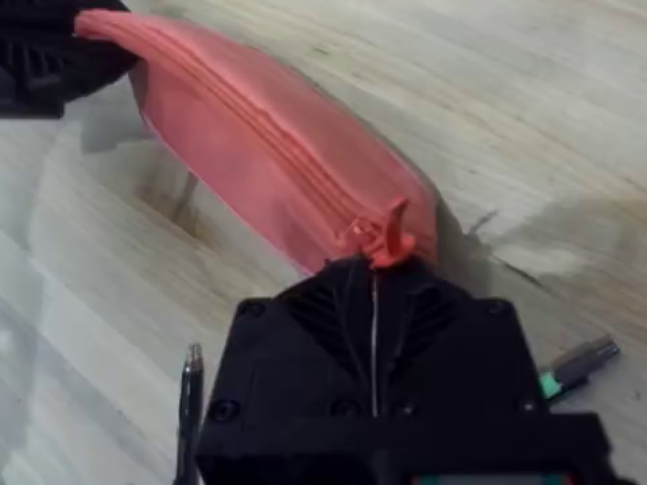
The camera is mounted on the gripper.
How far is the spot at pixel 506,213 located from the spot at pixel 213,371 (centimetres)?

Just about 21.1cm.

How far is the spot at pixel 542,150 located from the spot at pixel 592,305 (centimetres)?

Just about 8.3cm.

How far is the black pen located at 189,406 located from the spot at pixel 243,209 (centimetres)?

Just about 14.8cm.

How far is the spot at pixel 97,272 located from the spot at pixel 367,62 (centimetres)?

Just about 24.8cm.

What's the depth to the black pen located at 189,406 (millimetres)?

333mm, roughly.

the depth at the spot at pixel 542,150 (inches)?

I'd say 9.7in.

